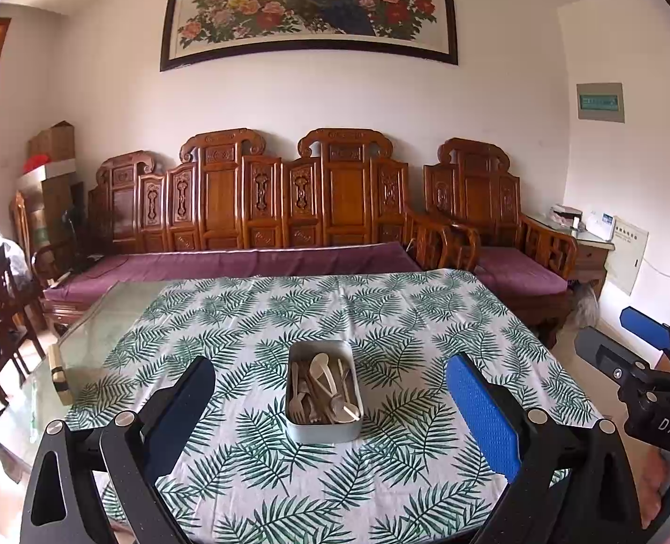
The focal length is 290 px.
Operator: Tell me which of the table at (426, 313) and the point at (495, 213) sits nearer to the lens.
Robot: table at (426, 313)
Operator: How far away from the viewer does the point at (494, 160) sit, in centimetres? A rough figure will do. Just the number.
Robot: 152
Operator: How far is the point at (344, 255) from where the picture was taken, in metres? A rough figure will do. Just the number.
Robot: 1.42
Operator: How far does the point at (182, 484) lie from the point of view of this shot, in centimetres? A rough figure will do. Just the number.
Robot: 30
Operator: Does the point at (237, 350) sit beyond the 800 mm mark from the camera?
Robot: nope
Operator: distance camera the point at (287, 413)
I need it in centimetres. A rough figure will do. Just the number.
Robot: 42
